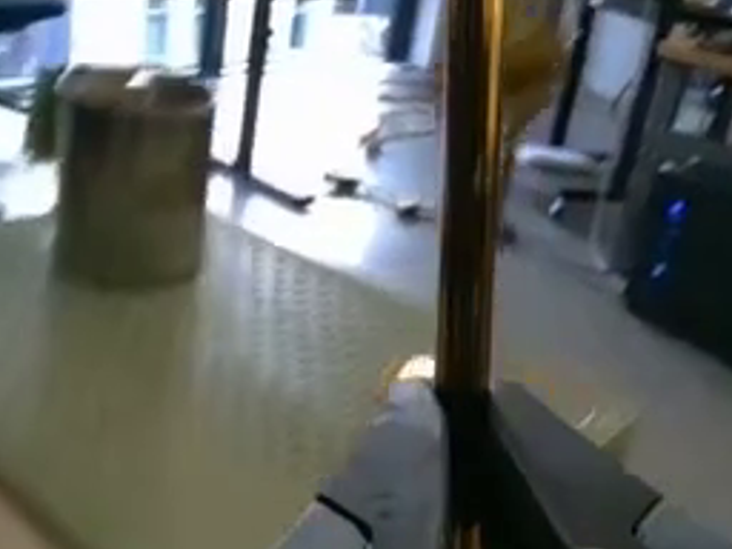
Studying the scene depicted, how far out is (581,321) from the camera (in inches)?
116.51

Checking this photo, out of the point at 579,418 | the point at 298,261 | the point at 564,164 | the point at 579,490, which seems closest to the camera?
the point at 579,490

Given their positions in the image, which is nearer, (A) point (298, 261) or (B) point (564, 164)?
(A) point (298, 261)

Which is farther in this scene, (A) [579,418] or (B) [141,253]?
(B) [141,253]

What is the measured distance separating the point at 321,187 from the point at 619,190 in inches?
48.19

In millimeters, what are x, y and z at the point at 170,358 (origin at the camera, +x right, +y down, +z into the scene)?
(-83, 36, 396)

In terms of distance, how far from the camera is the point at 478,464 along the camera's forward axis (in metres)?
0.087

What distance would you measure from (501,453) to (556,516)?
1.4 centimetres

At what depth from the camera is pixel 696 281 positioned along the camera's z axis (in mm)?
2924

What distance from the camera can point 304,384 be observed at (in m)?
0.394

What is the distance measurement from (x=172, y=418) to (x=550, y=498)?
297 mm

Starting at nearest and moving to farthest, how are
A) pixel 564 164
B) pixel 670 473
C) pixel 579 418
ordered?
1. pixel 579 418
2. pixel 670 473
3. pixel 564 164

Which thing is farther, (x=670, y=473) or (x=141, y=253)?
(x=670, y=473)

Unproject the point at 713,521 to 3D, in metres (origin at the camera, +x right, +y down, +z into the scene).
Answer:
(0.785, 0.557, 2.075)

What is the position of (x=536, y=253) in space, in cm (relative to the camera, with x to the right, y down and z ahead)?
(64.2, -8.2, 346.7)

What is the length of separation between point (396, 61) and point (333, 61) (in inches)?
20.33

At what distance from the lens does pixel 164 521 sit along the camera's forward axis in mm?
302

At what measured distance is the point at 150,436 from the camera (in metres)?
0.344

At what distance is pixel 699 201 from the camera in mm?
2866

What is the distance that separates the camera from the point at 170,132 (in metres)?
0.428

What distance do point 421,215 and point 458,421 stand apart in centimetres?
359.5

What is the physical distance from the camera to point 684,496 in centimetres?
215.3
